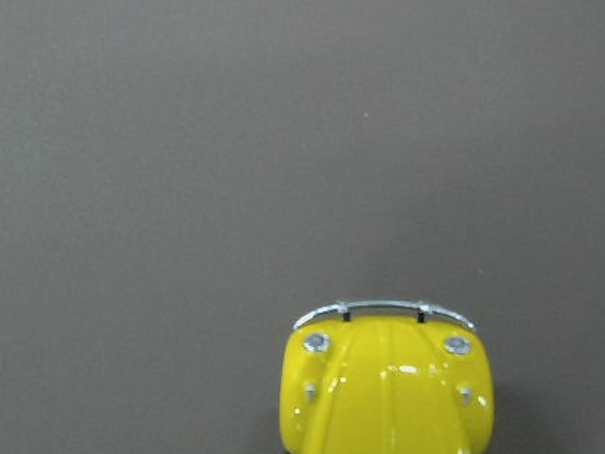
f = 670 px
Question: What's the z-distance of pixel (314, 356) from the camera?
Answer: ~14.8 centimetres.

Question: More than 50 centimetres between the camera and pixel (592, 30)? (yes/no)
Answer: No.

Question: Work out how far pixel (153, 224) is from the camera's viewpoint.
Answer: ~20.7 centimetres.

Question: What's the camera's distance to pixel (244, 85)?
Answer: ~21.7 centimetres.

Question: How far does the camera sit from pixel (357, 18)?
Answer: ~22.2 centimetres.

